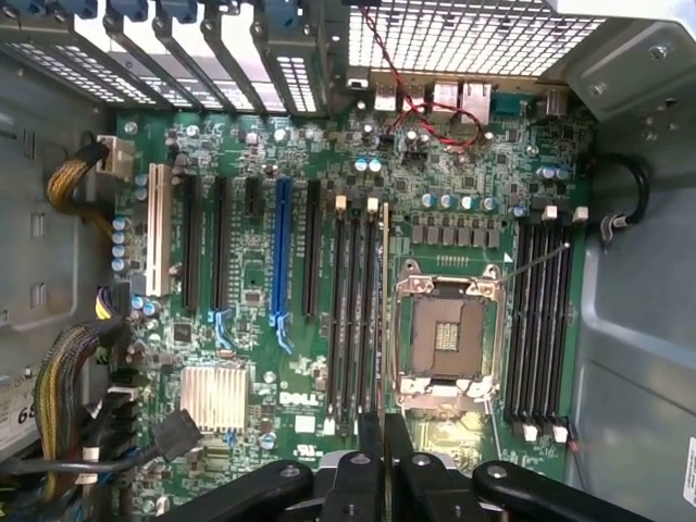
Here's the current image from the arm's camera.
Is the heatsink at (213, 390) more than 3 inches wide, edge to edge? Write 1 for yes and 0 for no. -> 0
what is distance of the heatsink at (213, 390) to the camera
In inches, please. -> approximately 11.4 inches
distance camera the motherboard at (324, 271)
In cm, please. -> approximately 29.3 centimetres
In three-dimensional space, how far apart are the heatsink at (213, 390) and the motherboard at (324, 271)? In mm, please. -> approximately 111 millimetres
